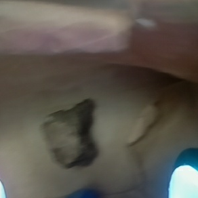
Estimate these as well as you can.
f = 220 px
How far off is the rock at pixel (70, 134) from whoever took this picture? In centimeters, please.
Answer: 12.4cm
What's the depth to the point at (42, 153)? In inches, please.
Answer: 5.8in
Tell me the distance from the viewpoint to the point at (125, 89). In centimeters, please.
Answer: 14.8cm
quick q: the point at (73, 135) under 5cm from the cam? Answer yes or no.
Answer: no
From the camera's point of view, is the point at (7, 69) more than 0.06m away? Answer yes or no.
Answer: yes
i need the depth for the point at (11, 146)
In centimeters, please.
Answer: 14.8cm
